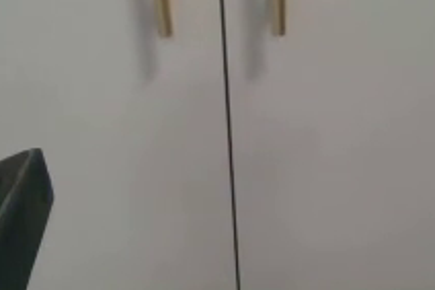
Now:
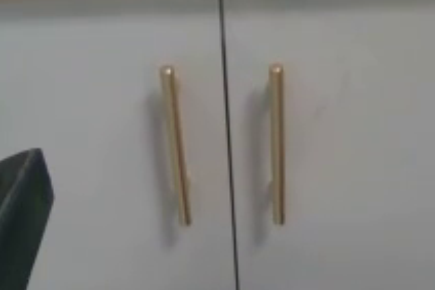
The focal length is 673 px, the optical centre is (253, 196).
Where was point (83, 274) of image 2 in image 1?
[49, 118]
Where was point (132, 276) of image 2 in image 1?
[106, 121]
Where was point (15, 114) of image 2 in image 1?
out of view
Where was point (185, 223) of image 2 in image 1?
[166, 36]
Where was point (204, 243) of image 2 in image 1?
[189, 75]
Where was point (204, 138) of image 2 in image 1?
out of view
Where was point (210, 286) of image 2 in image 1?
[197, 137]
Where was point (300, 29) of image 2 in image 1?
out of view
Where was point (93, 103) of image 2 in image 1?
out of view
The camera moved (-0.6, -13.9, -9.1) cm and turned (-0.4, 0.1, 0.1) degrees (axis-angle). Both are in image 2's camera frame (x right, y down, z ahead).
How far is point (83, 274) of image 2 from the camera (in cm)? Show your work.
Same point in image 1: (49, 118)
Lens distortion: small
With the camera's turn undone = (49, 118) rotated by (0.4, -0.1, -0.1) degrees = (47, 114)
Shift in y = 114 − 274 = -160 px
Pixels from centre = 114 − 196 = -82 px
Depth = (focal length × move down − pixels from centre × move ahead) ÷ shift = (673 × (-13.9) − (-82) × (-9.1)) ÷ (-160) = (-9354.7 − 746.2) ÷ (-160) = -10100.9 ÷ (-160) = 63.1 cm
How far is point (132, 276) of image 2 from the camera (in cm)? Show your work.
Same point in image 1: (106, 121)
Lens distortion: small
With the camera's turn undone = (106, 121) rotated by (0.4, -0.1, -0.1) degrees = (105, 116)
Shift in y = 116 − 276 = -160 px
Pixels from centre = 116 − 196 = -80 px
Depth = (focal length × move down − pixels from centre × move ahead) ÷ shift = (673 × (-13.9) − (-80) × (-9.1)) ÷ (-160) = (-9354.7 − 728) ÷ (-160) = -10082.7 ÷ (-160) = 63.0 cm
